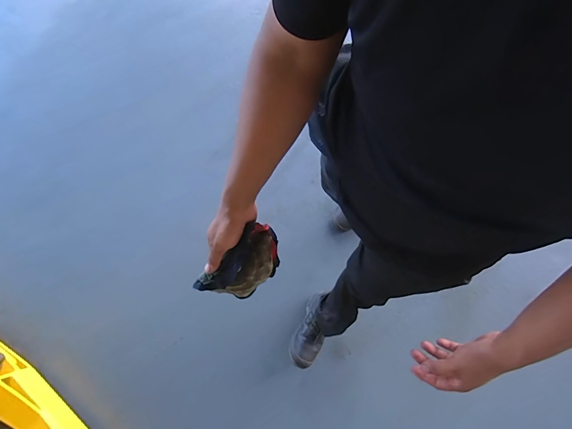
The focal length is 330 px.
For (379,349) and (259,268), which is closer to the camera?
(259,268)

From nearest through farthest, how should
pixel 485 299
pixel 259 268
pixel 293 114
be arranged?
pixel 293 114
pixel 259 268
pixel 485 299

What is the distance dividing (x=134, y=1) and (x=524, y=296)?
82.75 inches

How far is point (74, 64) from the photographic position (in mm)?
1555

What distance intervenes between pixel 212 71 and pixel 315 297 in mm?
1192

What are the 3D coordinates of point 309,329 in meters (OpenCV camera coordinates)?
(0.082, 0.409, 1.182)

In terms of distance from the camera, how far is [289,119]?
44.3cm

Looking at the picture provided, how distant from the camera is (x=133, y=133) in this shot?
1.66 m

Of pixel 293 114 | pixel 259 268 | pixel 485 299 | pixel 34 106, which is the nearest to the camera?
pixel 293 114

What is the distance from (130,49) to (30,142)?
0.62m

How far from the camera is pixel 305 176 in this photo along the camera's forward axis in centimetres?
143.4

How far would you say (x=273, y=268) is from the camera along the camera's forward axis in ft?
2.04

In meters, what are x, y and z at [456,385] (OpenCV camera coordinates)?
(0.263, 0.263, 0.508)

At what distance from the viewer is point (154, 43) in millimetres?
1587

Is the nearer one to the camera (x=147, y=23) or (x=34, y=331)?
(x=34, y=331)

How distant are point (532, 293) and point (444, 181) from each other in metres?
1.15

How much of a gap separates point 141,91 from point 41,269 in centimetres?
93.5

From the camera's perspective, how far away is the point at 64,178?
5.150 feet

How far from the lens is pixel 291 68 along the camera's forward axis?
0.39 m

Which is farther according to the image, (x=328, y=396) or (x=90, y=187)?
(x=90, y=187)

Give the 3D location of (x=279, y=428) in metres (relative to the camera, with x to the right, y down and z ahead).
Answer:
(-0.024, 0.826, 1.273)

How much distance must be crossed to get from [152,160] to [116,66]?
0.45 meters

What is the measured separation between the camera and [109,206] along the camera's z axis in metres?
1.66
